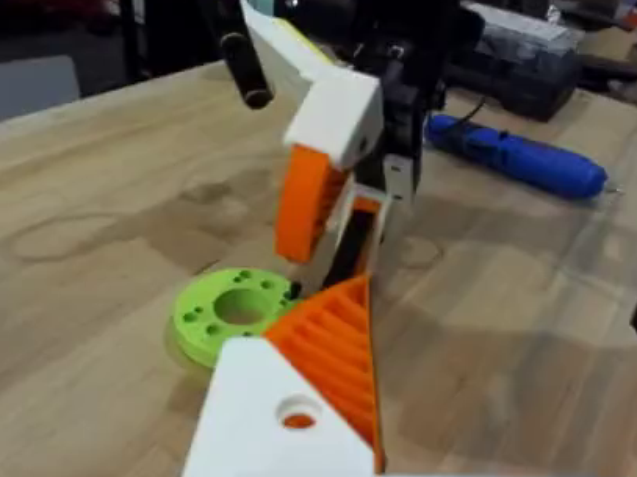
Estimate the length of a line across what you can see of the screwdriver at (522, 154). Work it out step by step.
Physical size ≈ 4.3 cm
Edge pixels: (514, 179), (527, 140)
Size in the image = √((527 − 514)² + (179 − 140)²) = 41 px
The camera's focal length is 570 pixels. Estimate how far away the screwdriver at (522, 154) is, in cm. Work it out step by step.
Depth = focal length × physical size ÷ size in the image = 570 × 4.3 ÷ 41 = 59.8 cm
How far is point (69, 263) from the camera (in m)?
0.424
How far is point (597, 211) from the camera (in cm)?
60.4
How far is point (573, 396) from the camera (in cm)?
38.8
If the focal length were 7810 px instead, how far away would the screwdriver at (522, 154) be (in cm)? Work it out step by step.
Depth = focal length × physical size ÷ size in the image = 7810 × 4.3 ÷ 41 = 819.1 cm
